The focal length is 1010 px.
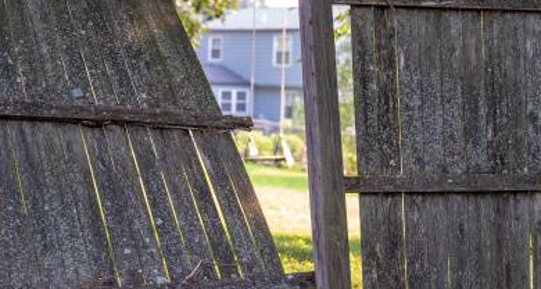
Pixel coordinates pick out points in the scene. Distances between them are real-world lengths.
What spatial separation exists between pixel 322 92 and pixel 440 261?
3.99 feet

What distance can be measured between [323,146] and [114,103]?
50.1 inches

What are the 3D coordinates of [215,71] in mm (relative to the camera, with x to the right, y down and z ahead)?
(-2720, -3612, 49831)

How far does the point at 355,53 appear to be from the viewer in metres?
5.59

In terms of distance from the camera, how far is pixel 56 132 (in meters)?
5.55

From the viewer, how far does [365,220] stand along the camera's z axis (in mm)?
5624

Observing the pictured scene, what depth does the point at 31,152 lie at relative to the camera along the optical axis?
213 inches

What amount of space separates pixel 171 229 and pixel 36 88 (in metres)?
1.10

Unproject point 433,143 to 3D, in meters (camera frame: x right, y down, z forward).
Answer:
(0.93, 0.00, 5.76)

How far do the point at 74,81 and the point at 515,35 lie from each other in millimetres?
2575

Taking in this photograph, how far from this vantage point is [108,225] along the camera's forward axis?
5548 millimetres

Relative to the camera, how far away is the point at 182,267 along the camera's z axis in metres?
5.73

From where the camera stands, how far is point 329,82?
18.0ft

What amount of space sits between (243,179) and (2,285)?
1.73 meters

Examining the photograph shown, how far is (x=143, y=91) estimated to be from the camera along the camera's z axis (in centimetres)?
601

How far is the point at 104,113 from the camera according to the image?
18.6 feet

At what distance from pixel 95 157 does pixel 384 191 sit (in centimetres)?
163

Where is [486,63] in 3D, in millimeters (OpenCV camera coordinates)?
(1252, -472, 5875)
